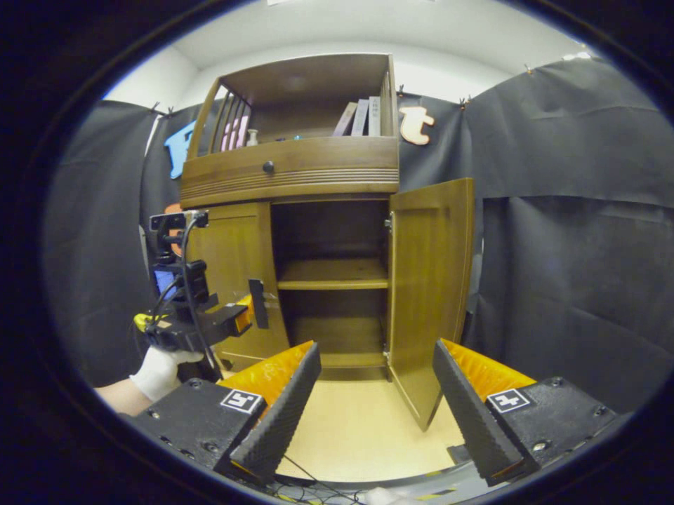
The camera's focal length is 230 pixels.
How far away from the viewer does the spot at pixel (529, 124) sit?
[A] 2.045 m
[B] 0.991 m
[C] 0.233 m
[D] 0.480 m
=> D
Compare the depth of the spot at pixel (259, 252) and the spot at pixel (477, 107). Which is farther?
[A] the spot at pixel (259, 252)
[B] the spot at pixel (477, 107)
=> B
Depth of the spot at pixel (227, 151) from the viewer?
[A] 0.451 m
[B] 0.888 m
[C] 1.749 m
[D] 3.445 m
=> A
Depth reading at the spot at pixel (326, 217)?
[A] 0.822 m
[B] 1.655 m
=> A
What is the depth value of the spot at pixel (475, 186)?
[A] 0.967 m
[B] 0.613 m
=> A
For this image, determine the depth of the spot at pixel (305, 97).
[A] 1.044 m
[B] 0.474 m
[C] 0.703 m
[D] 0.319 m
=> C
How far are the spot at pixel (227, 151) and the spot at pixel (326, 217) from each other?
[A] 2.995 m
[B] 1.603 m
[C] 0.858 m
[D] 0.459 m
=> D
